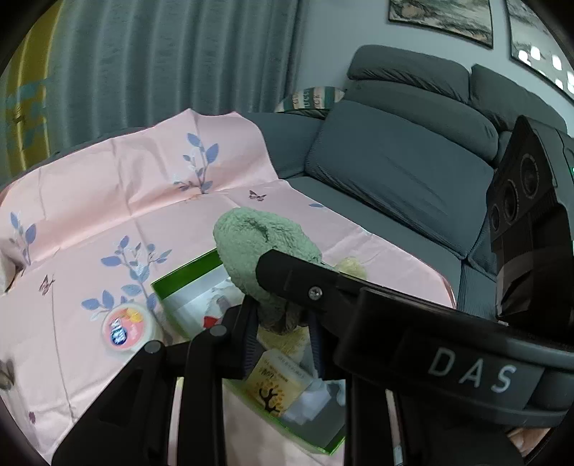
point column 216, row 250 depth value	31 cm.
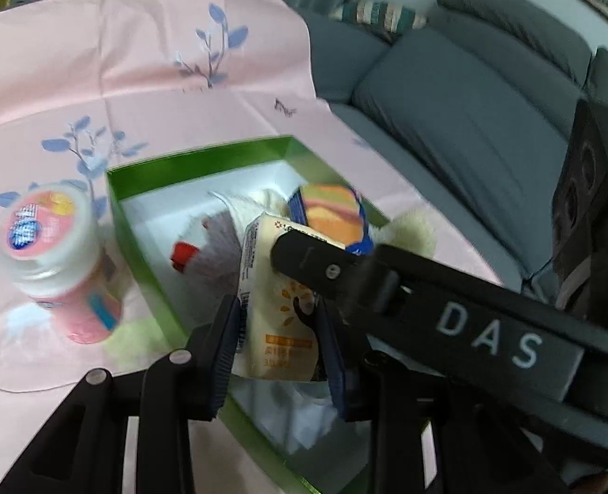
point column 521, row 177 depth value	51 cm.
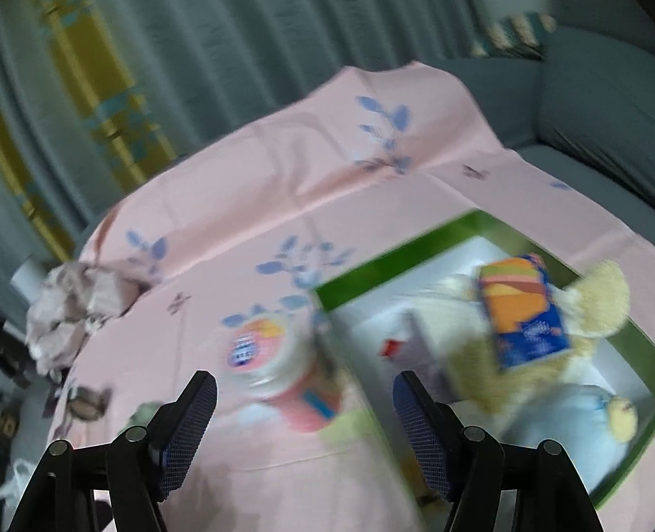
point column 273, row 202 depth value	60 cm.
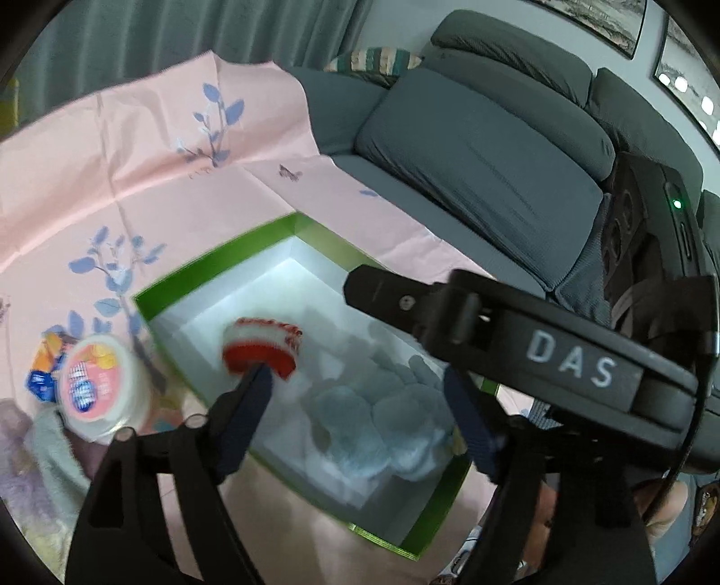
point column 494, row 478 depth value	6 cm.
